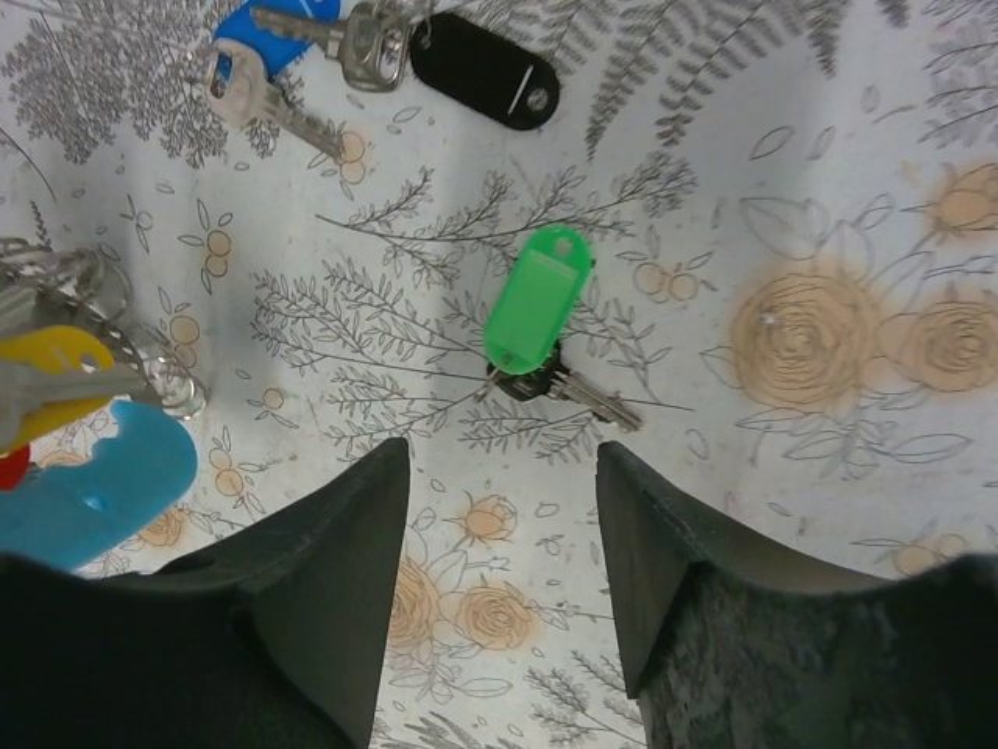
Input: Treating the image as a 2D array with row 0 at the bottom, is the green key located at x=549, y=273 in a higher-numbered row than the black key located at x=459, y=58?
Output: No.
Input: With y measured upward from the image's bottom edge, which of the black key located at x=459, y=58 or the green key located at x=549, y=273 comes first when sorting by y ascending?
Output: The green key.
